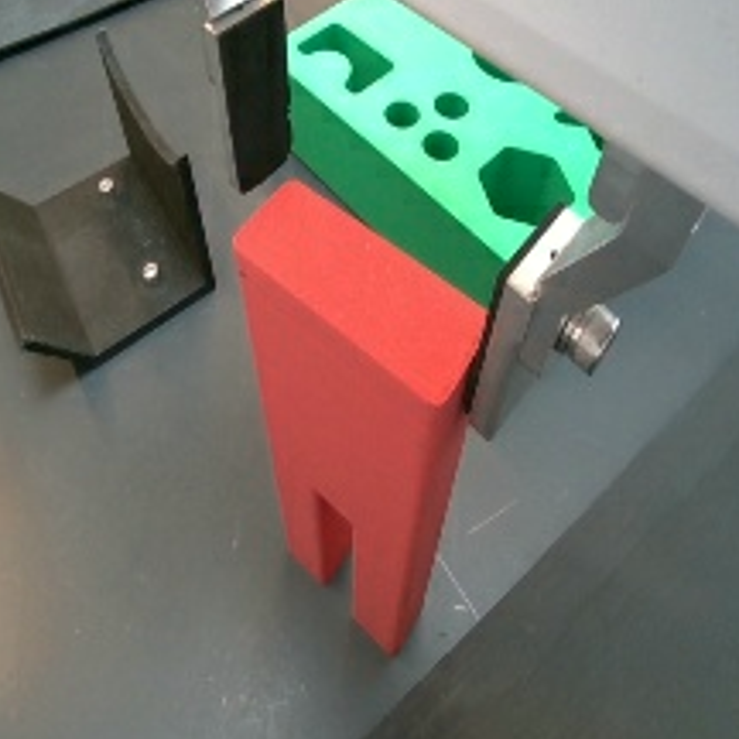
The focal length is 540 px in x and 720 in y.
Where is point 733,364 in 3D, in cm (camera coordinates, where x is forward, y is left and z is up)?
(29.7, -19.6, 0.2)

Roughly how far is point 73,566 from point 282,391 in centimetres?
15.9

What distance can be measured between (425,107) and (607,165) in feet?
0.84

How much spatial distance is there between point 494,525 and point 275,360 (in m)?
0.15

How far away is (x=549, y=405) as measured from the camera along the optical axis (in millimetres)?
295

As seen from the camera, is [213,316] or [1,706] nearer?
[1,706]

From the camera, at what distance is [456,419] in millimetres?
131

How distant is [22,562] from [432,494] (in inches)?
8.39

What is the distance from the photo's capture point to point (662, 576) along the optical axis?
0.20m

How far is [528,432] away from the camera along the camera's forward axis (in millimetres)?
287

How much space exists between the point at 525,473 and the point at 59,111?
0.40 meters

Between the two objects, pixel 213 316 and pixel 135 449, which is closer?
pixel 135 449

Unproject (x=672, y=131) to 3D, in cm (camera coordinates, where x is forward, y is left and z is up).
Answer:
(6.4, -3.6, 2.1)

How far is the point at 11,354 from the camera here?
0.30m

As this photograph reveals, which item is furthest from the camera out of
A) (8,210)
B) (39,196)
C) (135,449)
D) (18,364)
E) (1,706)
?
(39,196)

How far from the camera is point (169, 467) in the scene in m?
0.27

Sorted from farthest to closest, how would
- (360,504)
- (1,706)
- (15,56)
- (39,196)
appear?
(15,56)
(39,196)
(1,706)
(360,504)

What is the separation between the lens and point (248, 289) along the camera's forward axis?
141mm

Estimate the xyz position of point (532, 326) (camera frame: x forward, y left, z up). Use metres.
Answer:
(0.108, -0.032, 0.006)

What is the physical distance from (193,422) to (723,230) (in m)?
0.35

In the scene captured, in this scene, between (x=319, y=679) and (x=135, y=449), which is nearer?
(x=319, y=679)

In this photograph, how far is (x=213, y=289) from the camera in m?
0.33

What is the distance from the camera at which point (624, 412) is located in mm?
295
